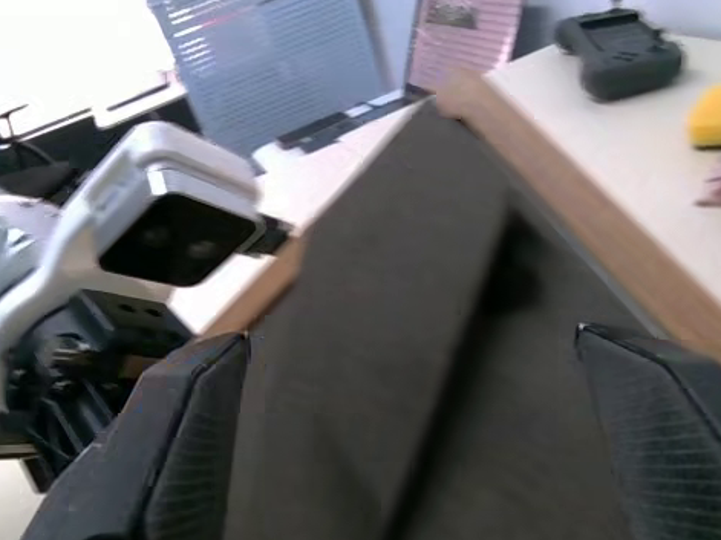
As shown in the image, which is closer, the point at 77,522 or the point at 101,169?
the point at 77,522

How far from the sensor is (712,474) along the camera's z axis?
0.219 feet

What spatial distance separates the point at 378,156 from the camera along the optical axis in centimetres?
20.0

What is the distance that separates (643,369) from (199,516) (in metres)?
0.06

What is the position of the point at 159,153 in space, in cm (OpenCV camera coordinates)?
(-5.8, -3.4, 17.6)

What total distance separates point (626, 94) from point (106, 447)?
654 mm

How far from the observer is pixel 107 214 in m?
0.18

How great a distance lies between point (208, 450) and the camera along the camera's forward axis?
7.5 centimetres

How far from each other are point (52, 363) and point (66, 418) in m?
0.02

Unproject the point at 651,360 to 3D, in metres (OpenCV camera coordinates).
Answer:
(0.039, 0.012, 0.081)

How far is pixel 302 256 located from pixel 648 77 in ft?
1.77

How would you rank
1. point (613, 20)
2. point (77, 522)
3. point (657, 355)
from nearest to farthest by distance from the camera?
1. point (77, 522)
2. point (657, 355)
3. point (613, 20)

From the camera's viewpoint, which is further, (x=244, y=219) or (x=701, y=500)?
(x=244, y=219)

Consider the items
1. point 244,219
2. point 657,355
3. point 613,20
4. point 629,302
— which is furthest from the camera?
point 613,20

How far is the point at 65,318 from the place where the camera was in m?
0.20

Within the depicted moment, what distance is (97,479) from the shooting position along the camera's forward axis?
63 millimetres

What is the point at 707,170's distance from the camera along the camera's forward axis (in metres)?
0.48

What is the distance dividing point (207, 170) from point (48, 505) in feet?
0.45

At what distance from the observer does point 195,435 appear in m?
0.07

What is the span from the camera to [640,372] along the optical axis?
0.08 metres

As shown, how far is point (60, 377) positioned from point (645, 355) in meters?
0.18

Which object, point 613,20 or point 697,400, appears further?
point 613,20

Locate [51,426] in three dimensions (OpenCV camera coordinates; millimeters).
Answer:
(-103, 52, 197)
